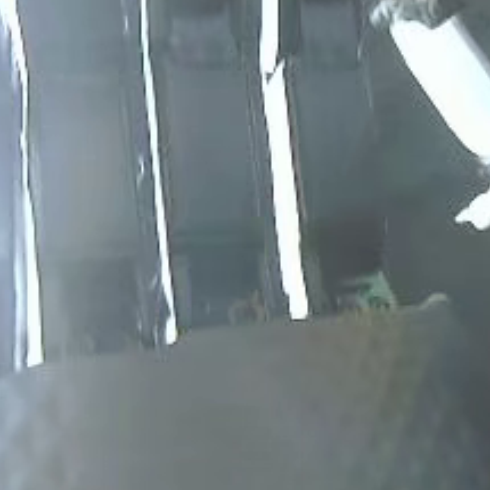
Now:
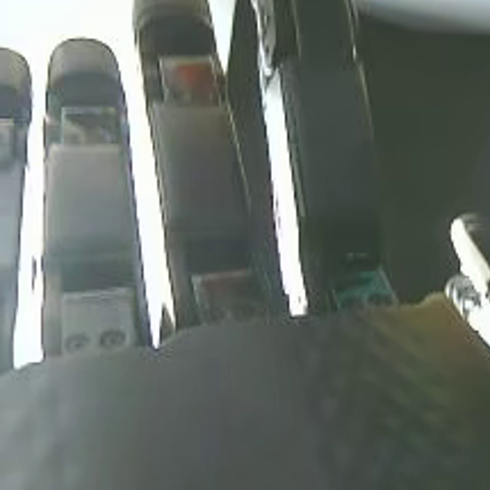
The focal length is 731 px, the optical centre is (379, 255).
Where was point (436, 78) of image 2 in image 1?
out of view
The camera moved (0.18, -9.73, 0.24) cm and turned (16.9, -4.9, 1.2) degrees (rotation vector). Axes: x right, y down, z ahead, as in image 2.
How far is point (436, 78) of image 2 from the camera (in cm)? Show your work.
In image 1: out of view, so can't triangulate
Estimated depth ≈ 91.3 cm
